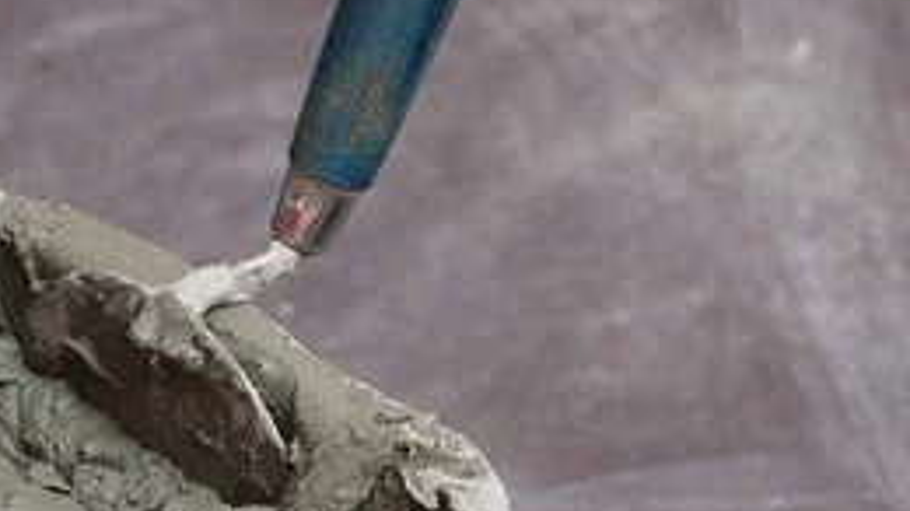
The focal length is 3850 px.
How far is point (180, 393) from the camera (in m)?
1.009
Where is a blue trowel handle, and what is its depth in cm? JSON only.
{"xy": [393, 12], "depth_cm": 94.0}
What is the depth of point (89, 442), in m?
1.032
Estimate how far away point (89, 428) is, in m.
1.035
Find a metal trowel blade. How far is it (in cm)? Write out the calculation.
Pixel: (162, 379)
Endpoints: (47, 288), (285, 484)
Size in the image = sqrt((285 - 47)**2 + (484 - 288)**2) = 308 px
True size ~ 8.1 cm
Depth = focal length * true size / size in the image = 3850 * 8.1 / 308 = 101.2 cm
